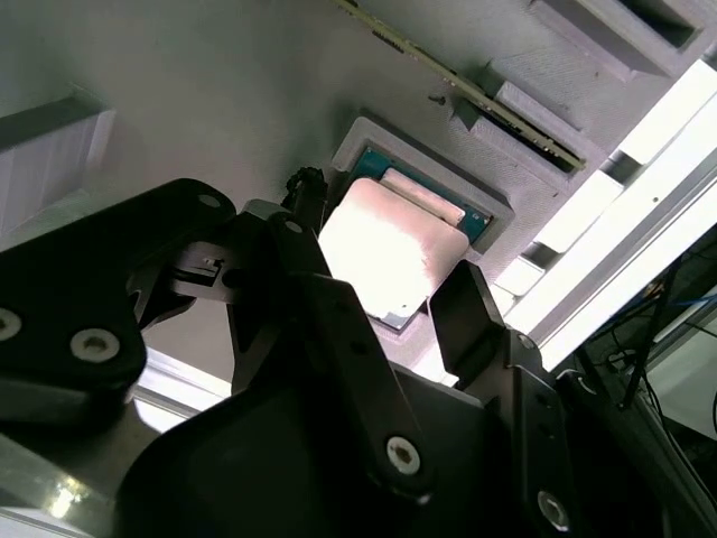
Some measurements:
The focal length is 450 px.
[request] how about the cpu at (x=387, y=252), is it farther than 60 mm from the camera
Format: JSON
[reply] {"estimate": true}
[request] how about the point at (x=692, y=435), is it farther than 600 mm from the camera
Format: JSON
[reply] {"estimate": true}
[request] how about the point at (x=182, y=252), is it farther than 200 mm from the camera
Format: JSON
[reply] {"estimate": false}
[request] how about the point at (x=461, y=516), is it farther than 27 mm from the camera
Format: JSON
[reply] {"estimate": true}
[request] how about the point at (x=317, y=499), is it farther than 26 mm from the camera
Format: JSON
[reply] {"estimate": true}
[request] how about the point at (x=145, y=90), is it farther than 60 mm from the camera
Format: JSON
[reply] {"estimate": true}
